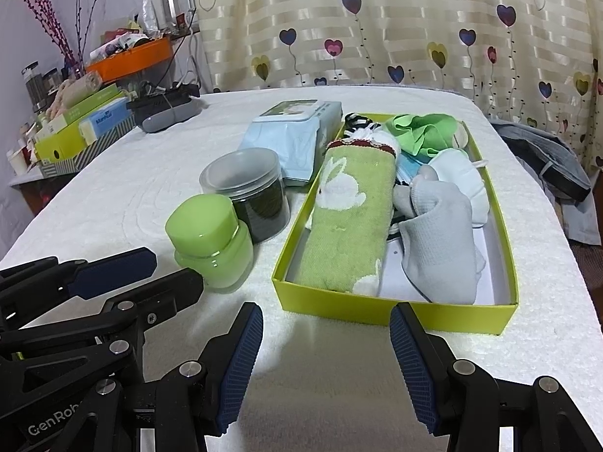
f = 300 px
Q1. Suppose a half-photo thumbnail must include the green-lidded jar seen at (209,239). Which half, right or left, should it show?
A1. left

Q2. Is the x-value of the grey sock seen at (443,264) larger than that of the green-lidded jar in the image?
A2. yes

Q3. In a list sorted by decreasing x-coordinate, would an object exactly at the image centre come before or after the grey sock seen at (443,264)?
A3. after

